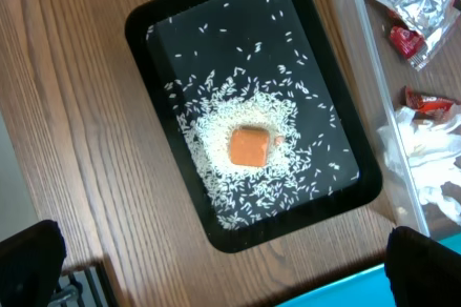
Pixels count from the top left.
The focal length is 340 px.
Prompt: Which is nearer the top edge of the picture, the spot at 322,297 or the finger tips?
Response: the finger tips

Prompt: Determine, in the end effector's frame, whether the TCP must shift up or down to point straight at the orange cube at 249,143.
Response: down

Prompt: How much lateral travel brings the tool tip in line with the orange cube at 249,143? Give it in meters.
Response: 0.025 meters right

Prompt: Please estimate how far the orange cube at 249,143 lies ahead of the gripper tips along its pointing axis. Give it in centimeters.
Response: approx. 23.7 centimeters

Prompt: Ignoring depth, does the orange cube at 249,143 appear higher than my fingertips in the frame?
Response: yes

